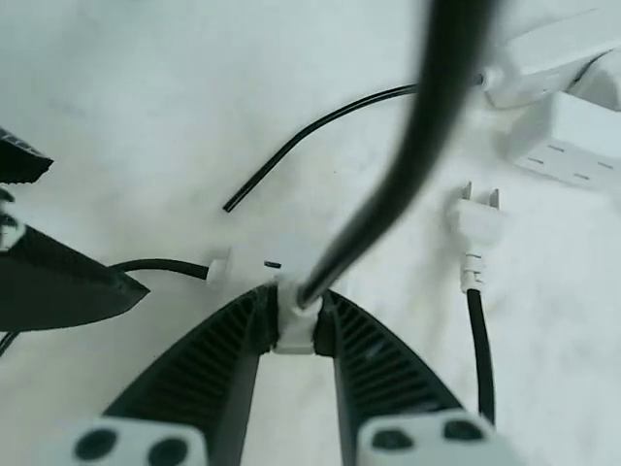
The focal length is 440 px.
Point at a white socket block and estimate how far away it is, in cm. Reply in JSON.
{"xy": [566, 140], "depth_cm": 16.5}
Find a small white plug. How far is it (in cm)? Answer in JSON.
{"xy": [475, 223], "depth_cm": 18.1}
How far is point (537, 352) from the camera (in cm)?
17.1
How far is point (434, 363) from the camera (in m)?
0.17
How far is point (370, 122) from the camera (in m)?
0.20
